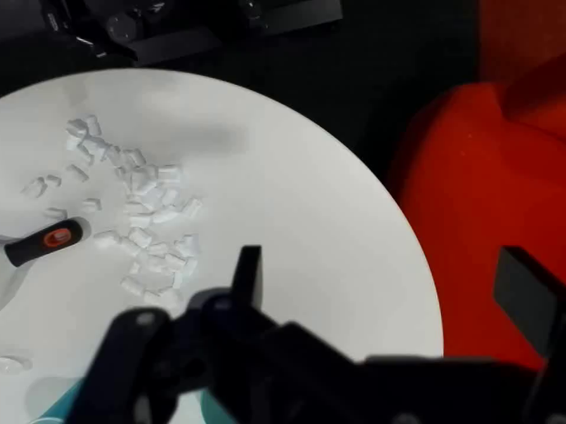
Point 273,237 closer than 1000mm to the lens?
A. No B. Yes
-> B
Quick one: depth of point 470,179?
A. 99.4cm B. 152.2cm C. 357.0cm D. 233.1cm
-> A
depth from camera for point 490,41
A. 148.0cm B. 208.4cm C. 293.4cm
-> A
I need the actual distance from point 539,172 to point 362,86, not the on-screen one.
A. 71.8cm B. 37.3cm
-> A
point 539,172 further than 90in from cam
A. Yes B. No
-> B
